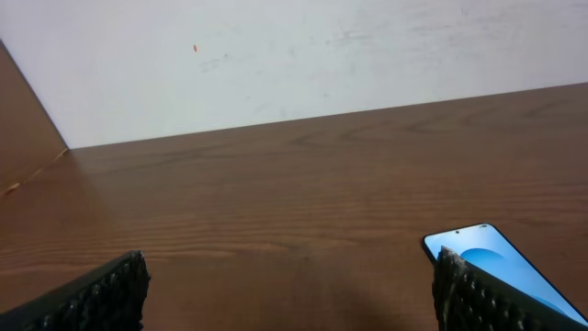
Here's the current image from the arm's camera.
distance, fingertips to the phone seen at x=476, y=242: 255 mm
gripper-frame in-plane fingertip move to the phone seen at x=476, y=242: right by 171 mm; down by 116 mm
